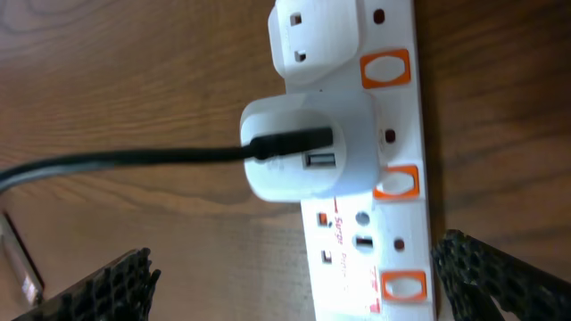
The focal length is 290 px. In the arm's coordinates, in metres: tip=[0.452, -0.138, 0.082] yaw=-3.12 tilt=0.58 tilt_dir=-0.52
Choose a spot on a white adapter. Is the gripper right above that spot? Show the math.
White adapter: pixel (335, 170)
Spot straight below the gripper: (345, 210)
Error right in the image: about 0.007 m, after correcting for the viewing angle (in raw pixels, the point is left of the landing spot)
Error up in the image: about 0.027 m
Image right, in the arm's axes = (cos(yaw), sin(yaw)) = (cos(-3.12), sin(-3.12)) = (-1.000, -0.022)
Image up, in the arm's axes = (-sin(yaw), cos(yaw)) = (0.022, -1.000)
Move = error right * image right + error up * image up = 0.007 * (-1.000, -0.022) + 0.027 * (0.022, -1.000) = (-0.006, -0.027) m
Goal = tip + move = (0.452, -0.138) + (-0.006, -0.027) = (0.446, -0.165) m
Length of the move = sqrt((-0.006)^2 + (-0.027)^2) = 0.028 m
Lined up (within 0.02 m)? 0.028 >= 0.02, so no
